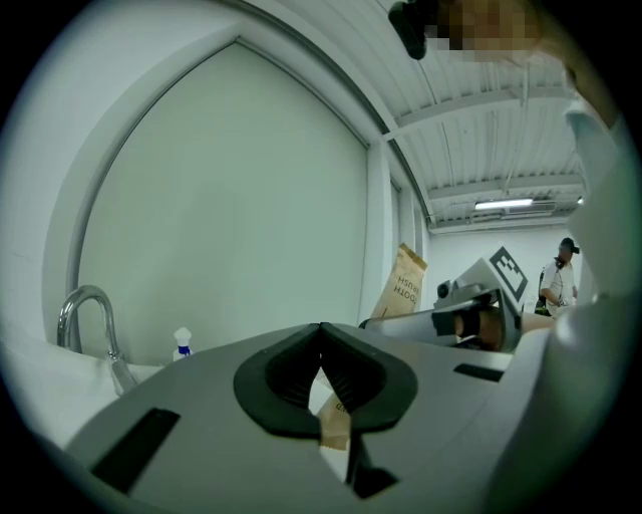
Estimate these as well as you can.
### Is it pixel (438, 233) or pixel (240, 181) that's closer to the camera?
pixel (240, 181)

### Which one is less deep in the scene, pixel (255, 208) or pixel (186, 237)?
pixel (186, 237)

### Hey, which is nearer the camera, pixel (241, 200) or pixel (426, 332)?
pixel (426, 332)

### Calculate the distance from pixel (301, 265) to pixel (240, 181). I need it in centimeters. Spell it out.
forty-five centimetres

